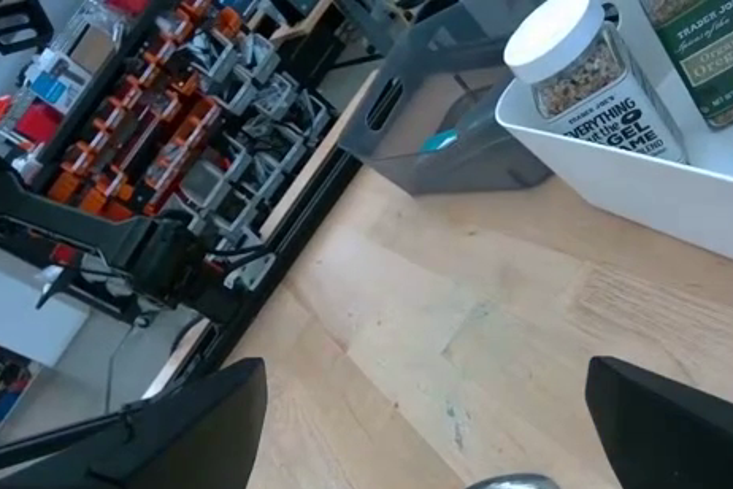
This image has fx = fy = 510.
If the spice jar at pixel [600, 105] is the target, which direction of camera turn would correct the aim, right or left?
Right.
Which way should the gripper drift, right or left, to steer clear of the spice jar?
Left.
